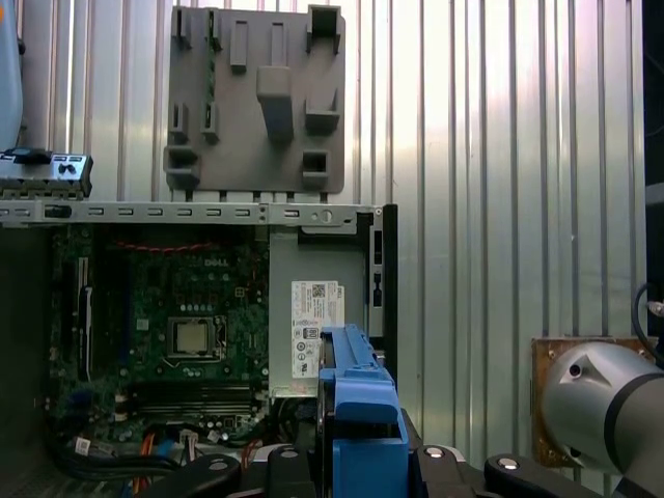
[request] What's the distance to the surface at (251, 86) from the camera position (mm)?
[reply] Depth: 480 mm.
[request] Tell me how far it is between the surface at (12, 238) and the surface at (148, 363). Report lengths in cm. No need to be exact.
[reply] The distance is about 18 cm.
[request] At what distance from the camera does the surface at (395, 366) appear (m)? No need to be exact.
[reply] The camera is 0.32 m from the surface at (395, 366).
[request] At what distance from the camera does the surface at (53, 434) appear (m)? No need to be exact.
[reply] Its depth is about 0.42 m.
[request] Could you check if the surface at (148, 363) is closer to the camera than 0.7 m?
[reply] Yes
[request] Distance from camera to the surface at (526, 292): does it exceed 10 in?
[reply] Yes
